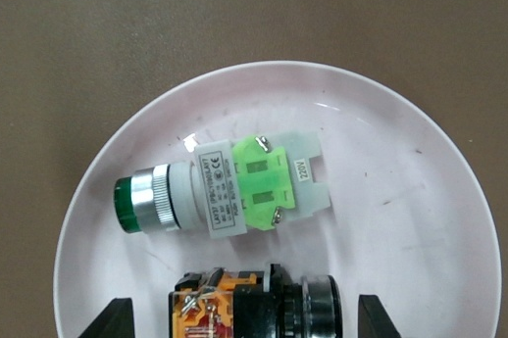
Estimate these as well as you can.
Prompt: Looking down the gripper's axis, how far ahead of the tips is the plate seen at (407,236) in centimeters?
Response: Roughly 1.3 centimetres.

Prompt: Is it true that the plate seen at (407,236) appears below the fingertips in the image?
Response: No.

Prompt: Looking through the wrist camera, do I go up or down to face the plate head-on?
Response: Go up.

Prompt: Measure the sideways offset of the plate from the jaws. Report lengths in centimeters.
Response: Approximately 7.3 centimetres right.

